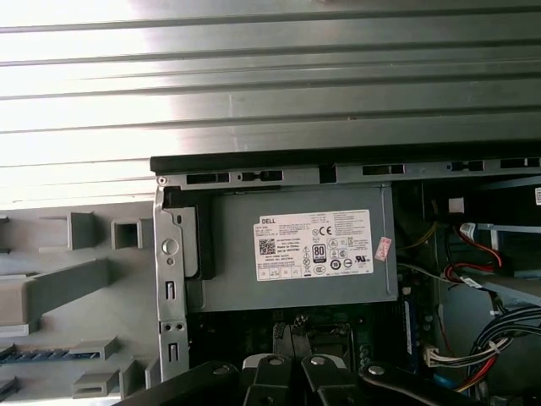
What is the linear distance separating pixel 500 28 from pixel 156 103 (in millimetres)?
411

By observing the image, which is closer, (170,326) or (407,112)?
(170,326)

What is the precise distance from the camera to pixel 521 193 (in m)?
0.25

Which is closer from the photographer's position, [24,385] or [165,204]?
[165,204]

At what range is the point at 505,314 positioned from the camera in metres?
0.31

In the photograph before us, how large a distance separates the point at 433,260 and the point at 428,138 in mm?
140

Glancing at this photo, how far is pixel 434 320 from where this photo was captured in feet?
1.20

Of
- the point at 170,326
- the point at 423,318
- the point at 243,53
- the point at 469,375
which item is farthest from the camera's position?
the point at 243,53

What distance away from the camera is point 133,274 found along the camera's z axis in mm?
369

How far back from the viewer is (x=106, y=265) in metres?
0.37

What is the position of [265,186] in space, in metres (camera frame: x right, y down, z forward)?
(-0.002, -0.013, 0.213)

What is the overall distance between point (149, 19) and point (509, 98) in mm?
429

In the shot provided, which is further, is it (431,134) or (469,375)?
(431,134)

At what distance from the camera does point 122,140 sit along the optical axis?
14.88 inches

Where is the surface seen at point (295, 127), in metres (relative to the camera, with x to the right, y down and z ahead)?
(0.030, -0.091, 0.382)

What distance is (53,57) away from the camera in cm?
37.9

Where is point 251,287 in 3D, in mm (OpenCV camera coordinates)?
(-12, 52, 219)

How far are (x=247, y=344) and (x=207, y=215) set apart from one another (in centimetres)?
20.0

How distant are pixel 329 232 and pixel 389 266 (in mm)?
46

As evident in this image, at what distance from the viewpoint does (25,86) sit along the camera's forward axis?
0.38m

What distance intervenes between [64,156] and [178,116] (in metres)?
0.14

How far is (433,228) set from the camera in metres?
0.32

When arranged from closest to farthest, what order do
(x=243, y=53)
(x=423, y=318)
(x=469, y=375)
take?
(x=469, y=375)
(x=423, y=318)
(x=243, y=53)
